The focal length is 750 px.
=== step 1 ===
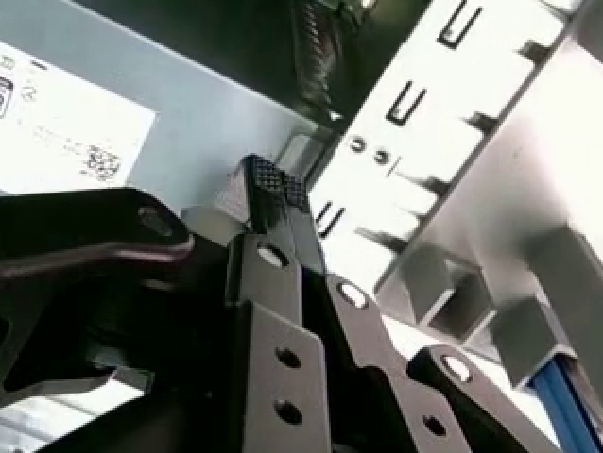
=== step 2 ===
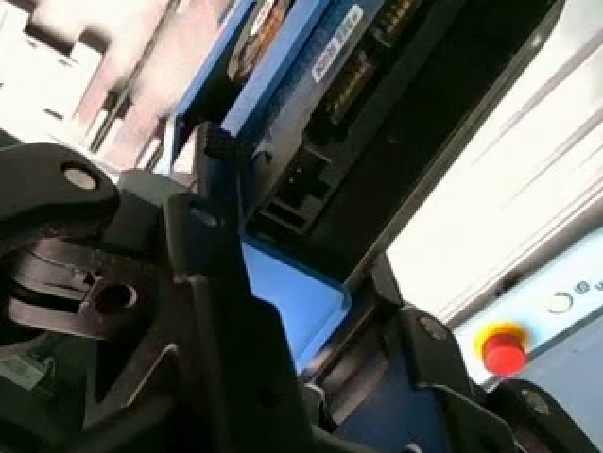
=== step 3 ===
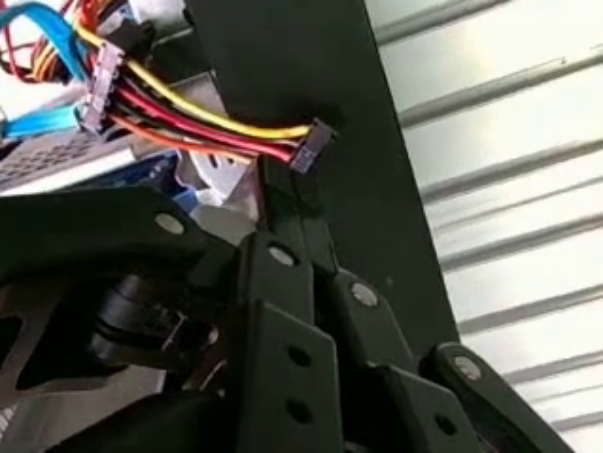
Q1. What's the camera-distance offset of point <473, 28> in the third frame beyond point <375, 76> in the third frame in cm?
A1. 16.9 cm

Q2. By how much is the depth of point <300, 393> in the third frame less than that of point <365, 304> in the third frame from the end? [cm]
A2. 4.3 cm

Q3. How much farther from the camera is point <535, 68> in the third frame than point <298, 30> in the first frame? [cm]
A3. 7.3 cm

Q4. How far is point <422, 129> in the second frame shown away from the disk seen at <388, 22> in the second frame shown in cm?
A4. 1.9 cm

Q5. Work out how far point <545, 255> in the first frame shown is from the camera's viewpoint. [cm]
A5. 40.4 cm

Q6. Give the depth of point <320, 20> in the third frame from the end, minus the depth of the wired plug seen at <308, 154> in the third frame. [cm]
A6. 14.7 cm

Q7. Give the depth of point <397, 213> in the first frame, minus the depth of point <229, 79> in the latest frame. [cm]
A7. 23.1 cm

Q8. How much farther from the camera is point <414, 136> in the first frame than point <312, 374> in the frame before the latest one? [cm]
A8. 5.7 cm

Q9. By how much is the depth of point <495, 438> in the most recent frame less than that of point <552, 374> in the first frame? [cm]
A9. 28.3 cm

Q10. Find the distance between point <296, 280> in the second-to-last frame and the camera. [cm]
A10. 13.1 cm

